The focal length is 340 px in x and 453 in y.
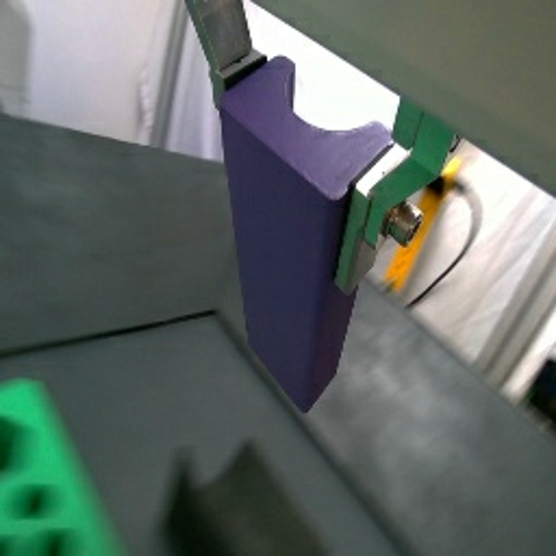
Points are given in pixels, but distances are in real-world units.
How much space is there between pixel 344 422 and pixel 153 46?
911mm

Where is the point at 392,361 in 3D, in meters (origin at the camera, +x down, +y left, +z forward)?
(0.088, -0.175, 0.492)

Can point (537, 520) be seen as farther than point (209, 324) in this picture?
No

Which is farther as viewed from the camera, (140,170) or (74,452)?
(140,170)

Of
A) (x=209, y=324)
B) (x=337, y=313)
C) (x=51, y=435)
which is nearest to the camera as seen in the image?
(x=337, y=313)

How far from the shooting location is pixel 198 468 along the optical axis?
0.371 meters

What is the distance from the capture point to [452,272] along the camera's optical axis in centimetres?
56.8

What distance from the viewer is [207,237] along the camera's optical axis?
58.9cm

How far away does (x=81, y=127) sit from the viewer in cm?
91.9

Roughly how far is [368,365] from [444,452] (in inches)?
4.94

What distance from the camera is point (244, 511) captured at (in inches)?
13.73

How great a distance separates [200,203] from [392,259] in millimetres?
346

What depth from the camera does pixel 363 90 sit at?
655 millimetres

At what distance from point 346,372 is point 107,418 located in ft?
1.037

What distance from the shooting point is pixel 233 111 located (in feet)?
0.423

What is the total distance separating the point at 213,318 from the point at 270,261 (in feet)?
1.449

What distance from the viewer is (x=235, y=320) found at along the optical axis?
0.569 metres

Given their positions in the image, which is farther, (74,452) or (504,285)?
(504,285)

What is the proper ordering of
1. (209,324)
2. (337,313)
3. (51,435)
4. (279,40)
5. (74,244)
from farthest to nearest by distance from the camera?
(279,40)
(209,324)
(74,244)
(51,435)
(337,313)

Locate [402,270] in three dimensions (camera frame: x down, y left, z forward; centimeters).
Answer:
(-1.3, -22.3, 57.6)

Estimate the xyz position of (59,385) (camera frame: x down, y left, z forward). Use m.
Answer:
(0.087, 0.233, 0.371)

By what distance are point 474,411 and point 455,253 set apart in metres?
0.211

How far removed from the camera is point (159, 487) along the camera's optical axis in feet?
1.105
